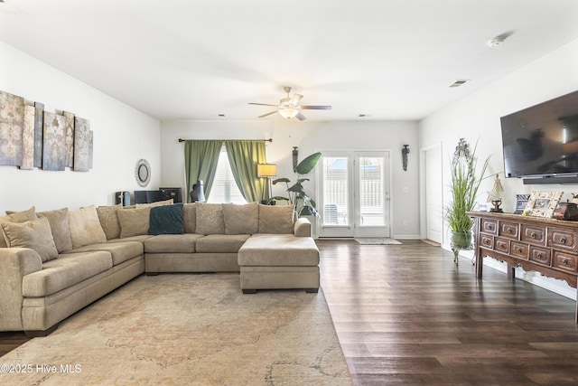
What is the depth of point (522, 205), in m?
3.46
